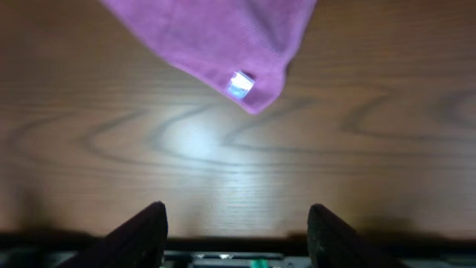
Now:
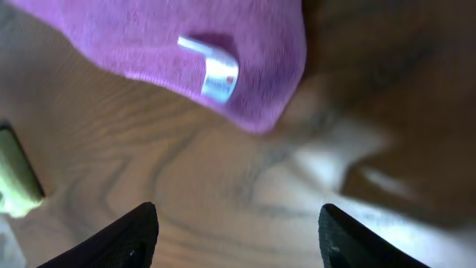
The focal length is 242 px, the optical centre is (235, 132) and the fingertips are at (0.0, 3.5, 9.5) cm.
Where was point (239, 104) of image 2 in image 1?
[248, 100]
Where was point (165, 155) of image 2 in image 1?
[181, 114]
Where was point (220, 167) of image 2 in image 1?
[221, 125]
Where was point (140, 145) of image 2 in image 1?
[159, 105]
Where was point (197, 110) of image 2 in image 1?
[218, 96]
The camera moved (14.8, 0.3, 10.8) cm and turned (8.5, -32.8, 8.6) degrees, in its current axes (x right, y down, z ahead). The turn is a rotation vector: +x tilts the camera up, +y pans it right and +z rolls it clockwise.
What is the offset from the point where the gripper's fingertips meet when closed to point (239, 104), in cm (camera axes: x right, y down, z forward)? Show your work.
In image 1: (248, 100)
Lens distortion: small
Without the rotation = (248, 100) rotated by (-8.5, 32.8, -8.6) degrees = (405, 120)
Disparity in x = 405 − 239 = 166 px
Pixels from centre = 405 − 235 = 170 px
Depth = (focal length × move right − pixels from centre × move ahead) ÷ disparity = (242 × 14.8 − 170 × 10.8) ÷ 166 = (3581.6 − 1836) ÷ 166 = 1745.6 ÷ 166 = 10.5 cm
Right of the camera = (x − centre x) × depth ÷ focal length = (239 − 235) × 10.5 ÷ 242 = 0.2 cm
Down from the camera = (y − centre y) × depth ÷ focal length = (104 − 132) × 10.5 ÷ 242 = -1.2 cm
Offset = (right, down, depth) − fingertips = (0.2, -1.2, 10.5) − (0.0, 3.5, 9.5) = (0.2, -4.7, 1.0) cm
Between the fingers? no
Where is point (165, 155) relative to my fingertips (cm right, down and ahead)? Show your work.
In image 1: (181, 114)
Lens distortion: small
Without the rotation = (181, 114) rotated by (-8.5, 32.8, -8.6) degrees = (325, 148)
Disparity in x = 325 − 165 = 160 px
Pixels from centre = 325 − 235 = 90 px
Depth = (focal length × move right − pixels from centre × move ahead) ÷ disparity = (242 × 14.8 − 90 × 10.8) ÷ 160 = (3581.6 − 972) ÷ 160 = 2609.6 ÷ 160 = 16.3 cm
Right of the camera = (x − centre x) × depth ÷ focal length = (165 − 235) × 16.3 ÷ 242 = -4.7 cm
Down from the camera = (y − centre y) × depth ÷ focal length = (155 − 132) × 16.3 ÷ 242 = 1.5 cm
Offset = (right, down, depth) − fingertips = (-4.7, 1.5, 16.3) − (0.0, 3.5, 9.5) = (-4.7, -2.0, 6.8) cm
Between the fingers? no
